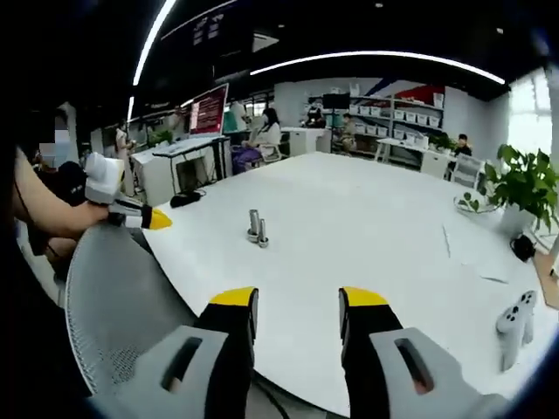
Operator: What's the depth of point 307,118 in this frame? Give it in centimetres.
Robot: 513.2 cm.
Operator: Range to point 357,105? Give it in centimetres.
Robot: 455.9 cm.
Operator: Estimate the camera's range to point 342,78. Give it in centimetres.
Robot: 449.6 cm.
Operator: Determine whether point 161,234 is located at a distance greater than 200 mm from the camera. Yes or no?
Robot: Yes.
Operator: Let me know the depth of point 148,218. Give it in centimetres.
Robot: 26.8 cm.
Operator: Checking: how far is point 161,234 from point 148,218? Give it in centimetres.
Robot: 14.8 cm.
